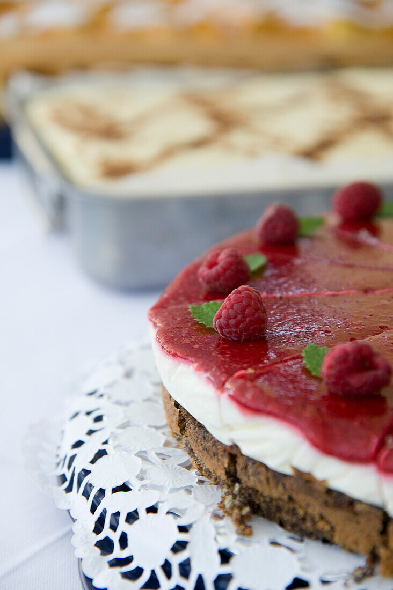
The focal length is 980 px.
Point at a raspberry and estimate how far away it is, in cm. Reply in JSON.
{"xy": [355, 370], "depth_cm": 31.2}
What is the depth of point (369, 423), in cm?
30.8
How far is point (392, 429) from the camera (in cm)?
30.7
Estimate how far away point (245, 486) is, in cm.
34.2
